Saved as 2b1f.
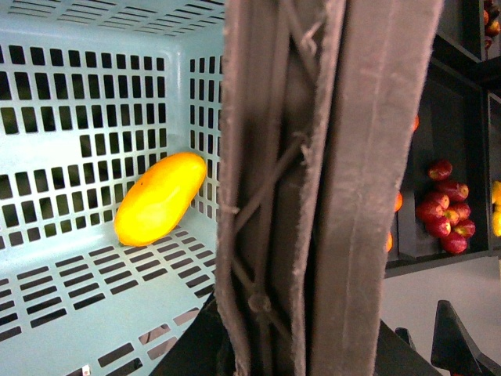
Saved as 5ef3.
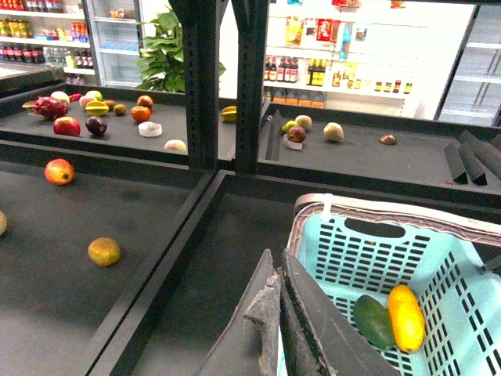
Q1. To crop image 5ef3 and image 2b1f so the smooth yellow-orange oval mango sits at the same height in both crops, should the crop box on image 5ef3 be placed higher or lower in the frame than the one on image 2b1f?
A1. lower

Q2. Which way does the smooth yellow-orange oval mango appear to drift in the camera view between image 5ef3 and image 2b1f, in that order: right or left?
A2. left

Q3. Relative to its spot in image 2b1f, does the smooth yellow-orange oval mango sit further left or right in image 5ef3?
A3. right

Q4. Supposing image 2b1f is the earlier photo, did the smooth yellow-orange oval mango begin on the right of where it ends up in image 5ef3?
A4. no

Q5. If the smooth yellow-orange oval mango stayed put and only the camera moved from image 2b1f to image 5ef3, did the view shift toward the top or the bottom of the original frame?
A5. the top

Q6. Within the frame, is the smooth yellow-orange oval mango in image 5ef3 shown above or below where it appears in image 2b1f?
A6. below

